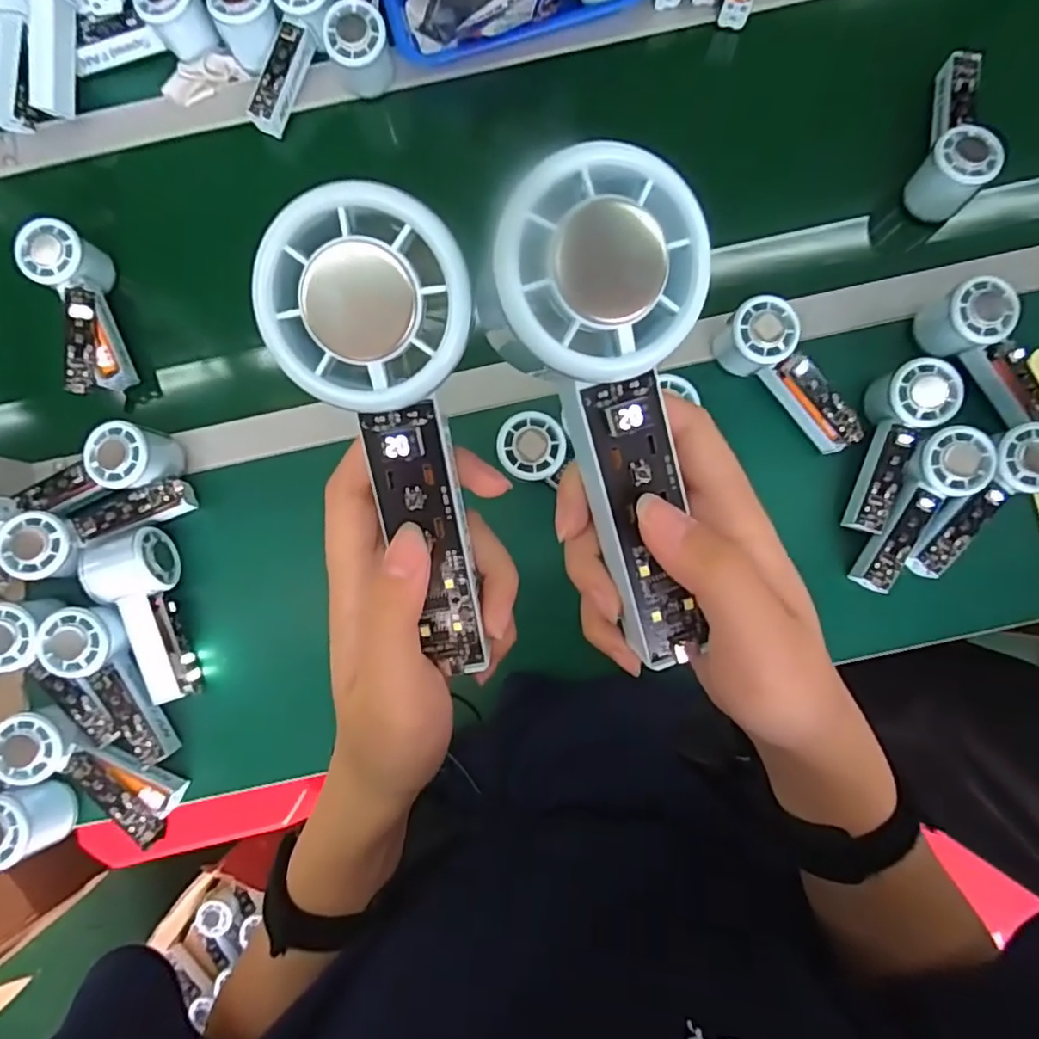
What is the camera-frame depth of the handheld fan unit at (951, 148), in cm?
57.6
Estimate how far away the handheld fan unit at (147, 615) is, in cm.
55.6
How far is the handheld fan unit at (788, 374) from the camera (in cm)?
55.3
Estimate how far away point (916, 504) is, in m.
0.520
